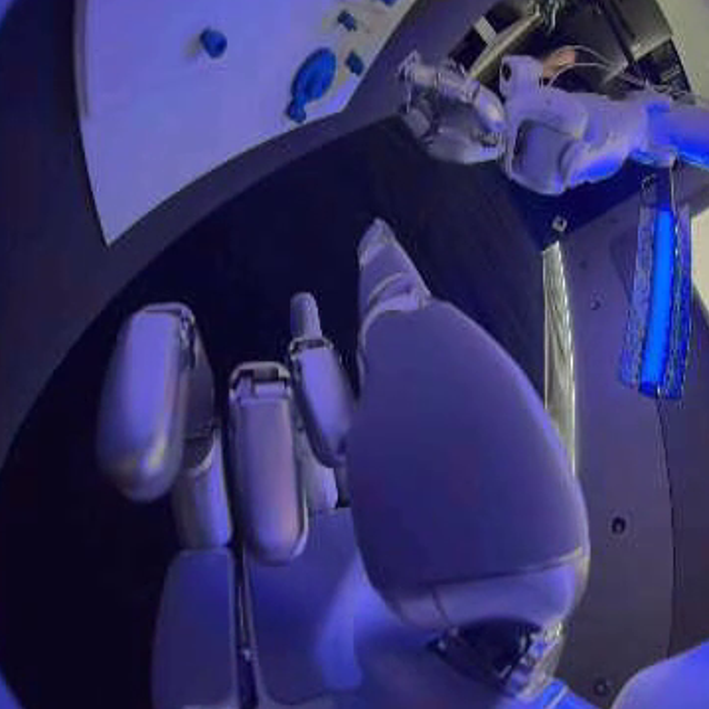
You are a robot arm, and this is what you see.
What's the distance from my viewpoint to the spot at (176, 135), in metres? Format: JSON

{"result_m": 0.159}

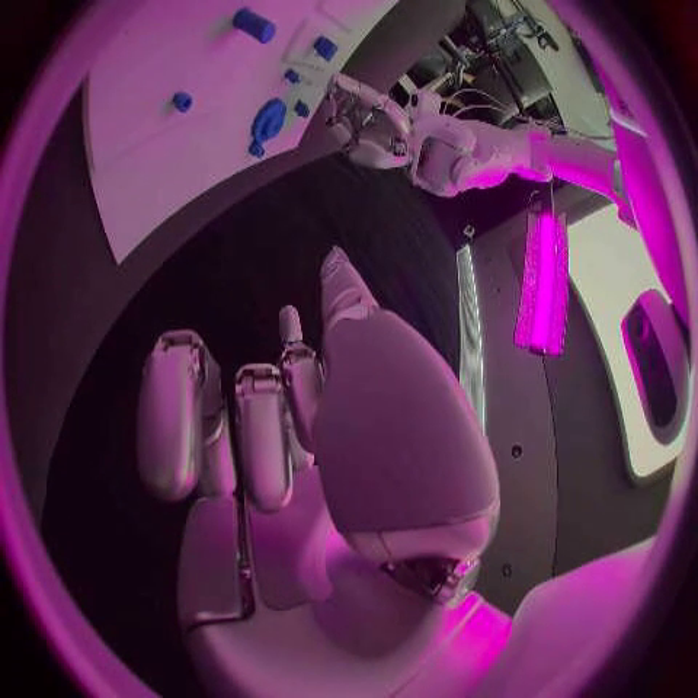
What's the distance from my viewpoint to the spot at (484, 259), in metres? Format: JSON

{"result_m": 1.936}

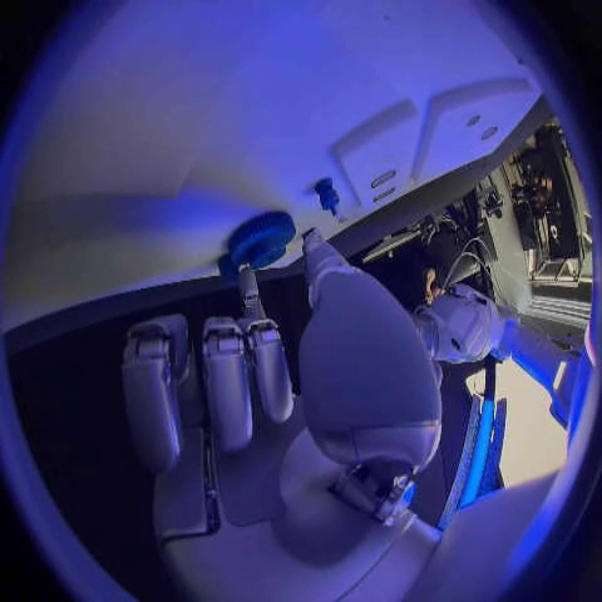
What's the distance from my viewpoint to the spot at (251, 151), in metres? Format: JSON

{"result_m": 0.062}

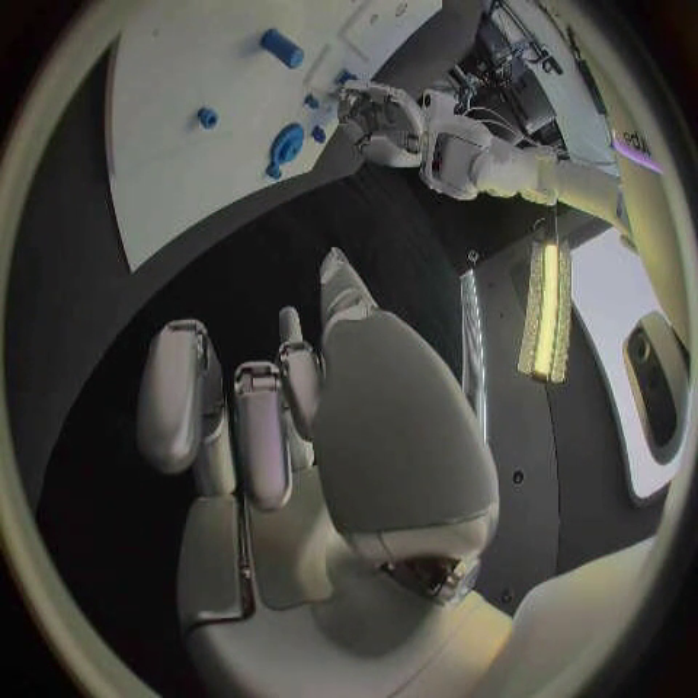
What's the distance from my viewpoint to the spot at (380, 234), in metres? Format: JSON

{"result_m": 1.332}

